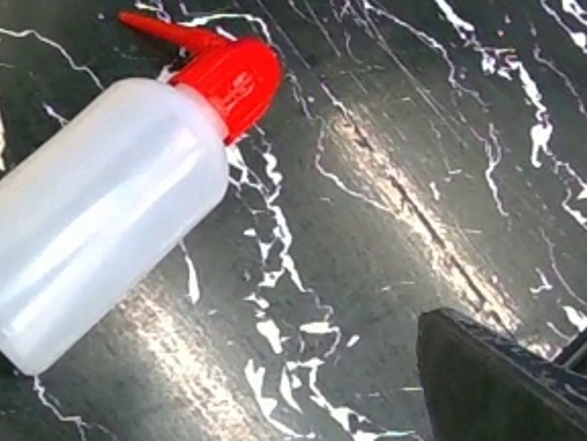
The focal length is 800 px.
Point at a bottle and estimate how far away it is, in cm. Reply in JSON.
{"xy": [58, 241], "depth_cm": 26.0}
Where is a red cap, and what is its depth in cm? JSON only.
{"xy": [233, 76], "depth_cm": 29.4}
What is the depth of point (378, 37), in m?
0.361
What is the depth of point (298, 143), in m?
0.343
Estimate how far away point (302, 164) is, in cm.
34.1
